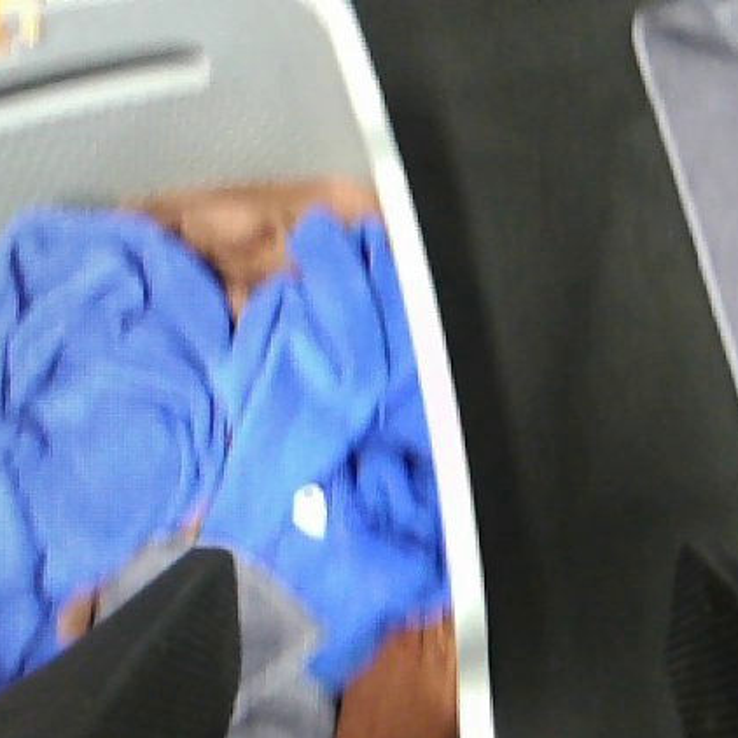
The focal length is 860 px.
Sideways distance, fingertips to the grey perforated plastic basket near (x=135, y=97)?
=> 14.1 centimeters to the left or so.
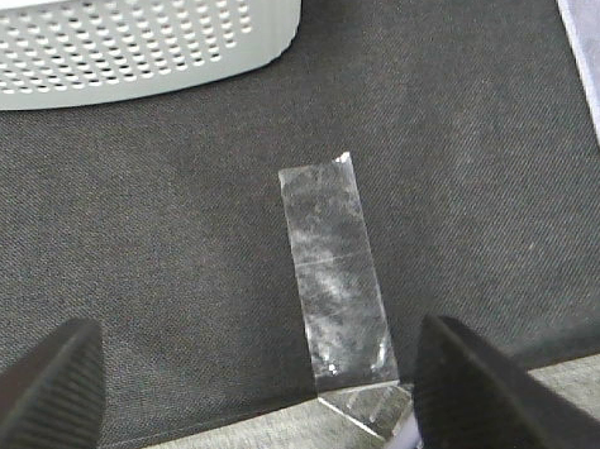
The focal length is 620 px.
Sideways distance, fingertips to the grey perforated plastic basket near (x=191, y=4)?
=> 3.0 centimeters to the left or so.
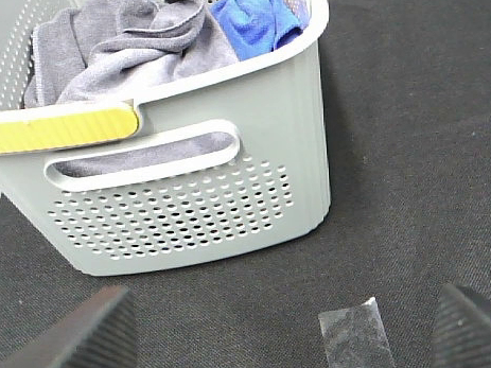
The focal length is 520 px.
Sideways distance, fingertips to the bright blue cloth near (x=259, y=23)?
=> 1.8 centimeters to the left or so.
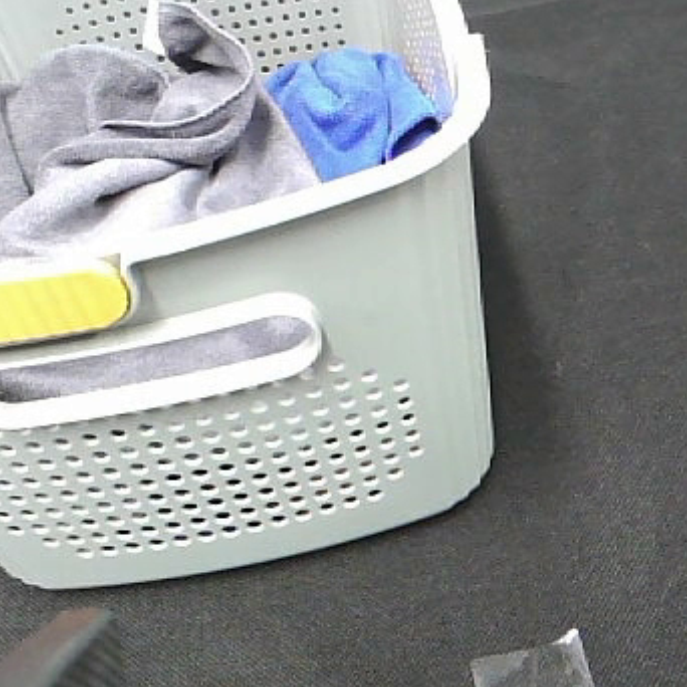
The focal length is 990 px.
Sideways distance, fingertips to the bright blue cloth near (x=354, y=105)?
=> 2.0 centimeters to the left or so.
